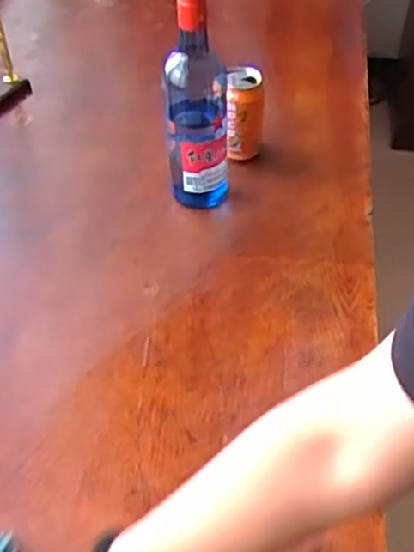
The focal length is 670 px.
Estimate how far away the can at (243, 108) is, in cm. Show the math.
Edge pixels: (245, 65), (245, 161)
Actual size ≈ 13.3 cm
Apparent size = 161 - 65 = 96 px
Depth = focal length × actual size / apparent size = 670 × 13.3 / 96 = 92.8 cm
